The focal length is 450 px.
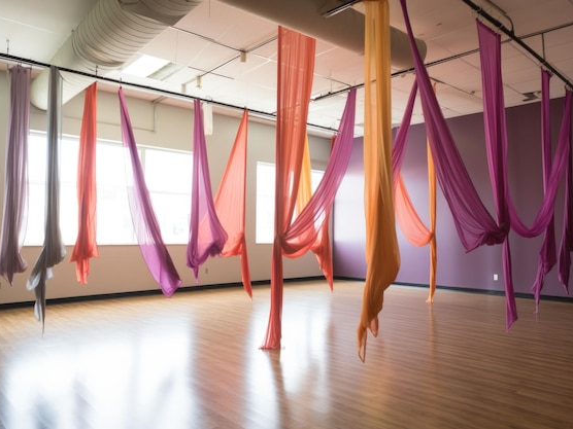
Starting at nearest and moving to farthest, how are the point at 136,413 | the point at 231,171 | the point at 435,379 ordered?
1. the point at 136,413
2. the point at 435,379
3. the point at 231,171

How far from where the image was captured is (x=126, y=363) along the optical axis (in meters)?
3.72

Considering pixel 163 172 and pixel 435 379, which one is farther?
pixel 163 172

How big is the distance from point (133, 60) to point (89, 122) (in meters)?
1.40

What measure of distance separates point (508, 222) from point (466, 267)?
14.9ft

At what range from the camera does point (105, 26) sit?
151 inches

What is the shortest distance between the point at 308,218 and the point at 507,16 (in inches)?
113

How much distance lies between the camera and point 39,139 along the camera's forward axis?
6801 mm

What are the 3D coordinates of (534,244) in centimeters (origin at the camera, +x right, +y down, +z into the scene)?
(413, 50, 734)

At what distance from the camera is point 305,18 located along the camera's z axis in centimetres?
378

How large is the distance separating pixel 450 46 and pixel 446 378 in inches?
148

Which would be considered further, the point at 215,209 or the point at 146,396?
the point at 215,209

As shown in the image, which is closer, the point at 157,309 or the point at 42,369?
the point at 42,369

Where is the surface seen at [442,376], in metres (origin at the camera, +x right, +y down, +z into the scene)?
(1.17, 1.22, 3.32)

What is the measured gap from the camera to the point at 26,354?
3.97m

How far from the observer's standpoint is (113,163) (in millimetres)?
7492

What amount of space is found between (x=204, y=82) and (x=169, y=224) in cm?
293

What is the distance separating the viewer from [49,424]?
2535 mm

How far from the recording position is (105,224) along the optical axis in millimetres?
7463

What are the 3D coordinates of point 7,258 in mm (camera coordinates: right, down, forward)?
(-2605, 414, 4209)

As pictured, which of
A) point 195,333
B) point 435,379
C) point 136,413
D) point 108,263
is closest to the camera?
point 136,413

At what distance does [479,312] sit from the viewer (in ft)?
19.7

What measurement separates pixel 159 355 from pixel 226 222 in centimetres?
217
